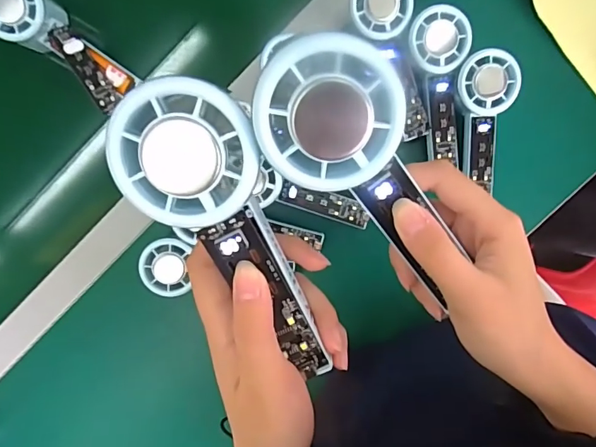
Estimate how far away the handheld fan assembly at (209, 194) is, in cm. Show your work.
Edge pixels: (104, 138), (332, 366)
True span ≈ 14.7 cm
Span in pixels = √((332 − 104)² + (366 − 138)²) = 322 px
Focal length ≈ 460 px
Distance = focal length × true span ÷ span in pixels = 460 × 14.7 ÷ 322 = 21.0 cm
